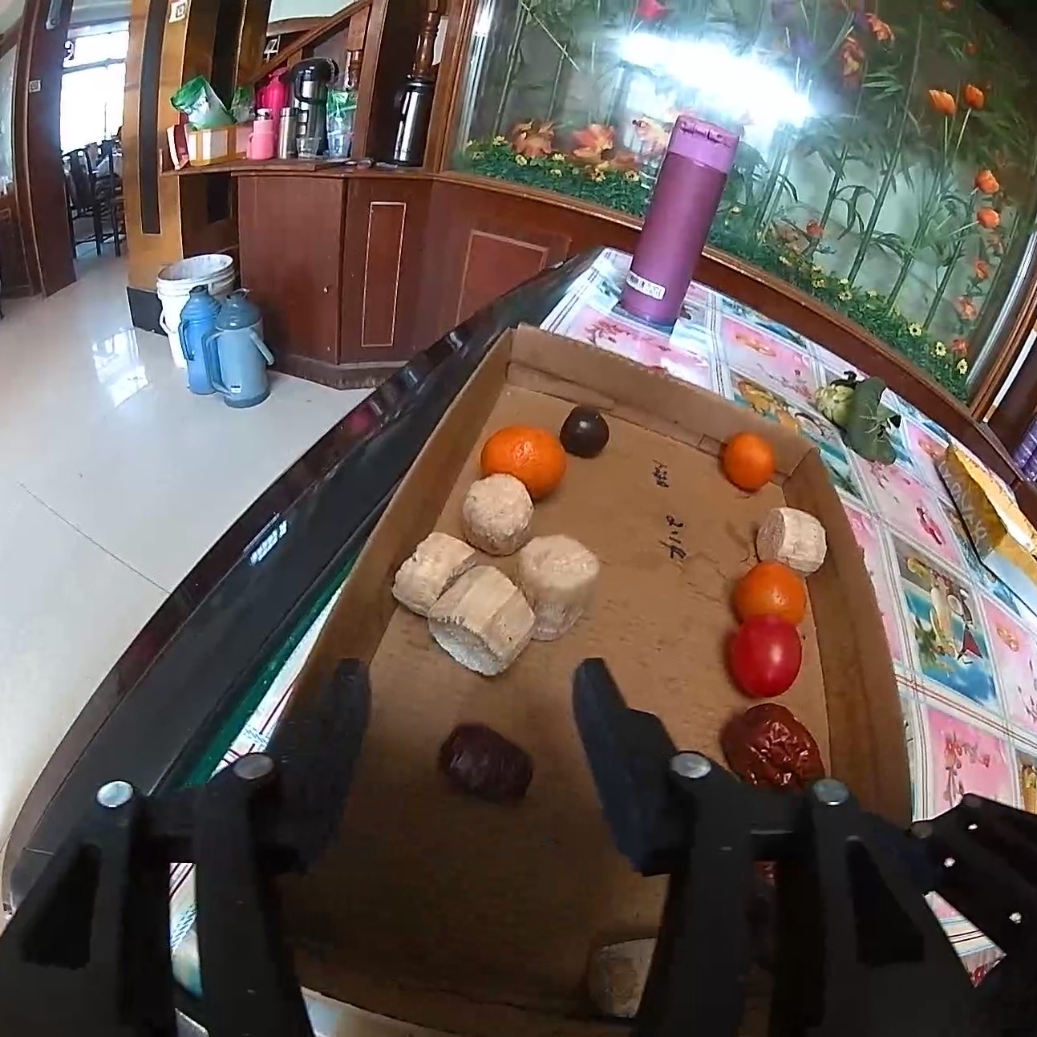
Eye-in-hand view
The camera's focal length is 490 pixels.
Turning the picture a quarter turn counterclockwise, is the purple flask then below or above the dark date? Answer: above
If the photo is rotated 180 degrees, on which side of the dark round fruit at x=584, y=431 does the cherry tomato at x=764, y=654 appear, left or right? Answer: left
If the purple flask were shoved to the right across the picture, would it head toward the middle or the edge? Answer: the edge
If a person looks straight into the lens, is the dark date on their right side relative to the cherry tomato at x=764, y=654? Answer: yes
Assuming they are the same real size, which would fill less of this camera's frame, the dark date or the dark round fruit at x=584, y=431? Answer: the dark round fruit
